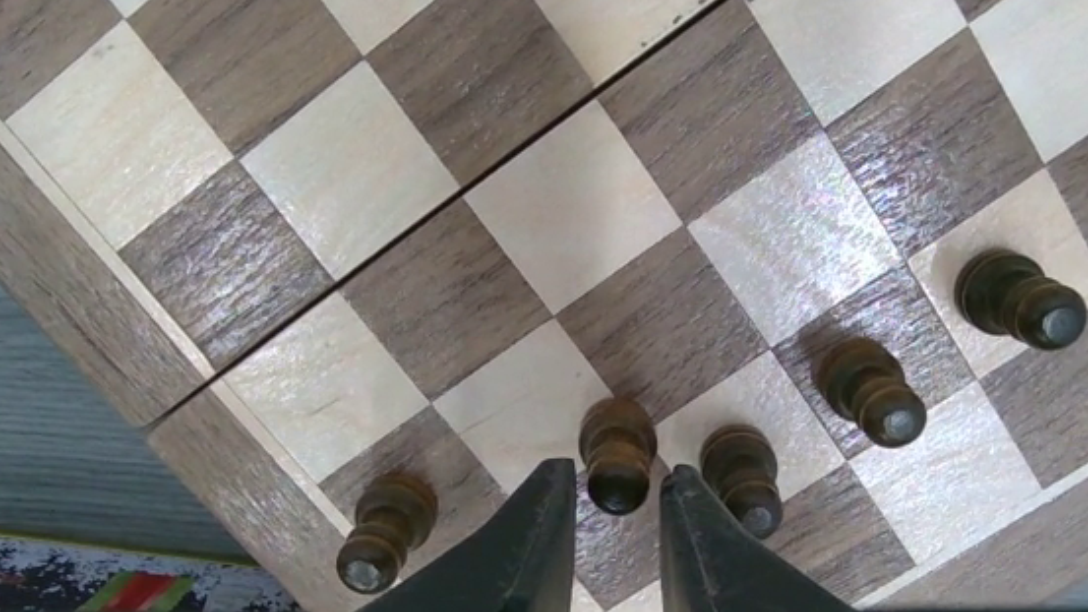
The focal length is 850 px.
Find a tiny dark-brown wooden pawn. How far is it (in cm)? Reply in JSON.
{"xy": [398, 500], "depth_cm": 16.7}
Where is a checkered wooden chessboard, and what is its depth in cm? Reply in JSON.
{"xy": [276, 87], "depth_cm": 15.2}
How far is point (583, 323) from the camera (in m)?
0.165
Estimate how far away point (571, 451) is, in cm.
17.3
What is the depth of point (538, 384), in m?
0.169
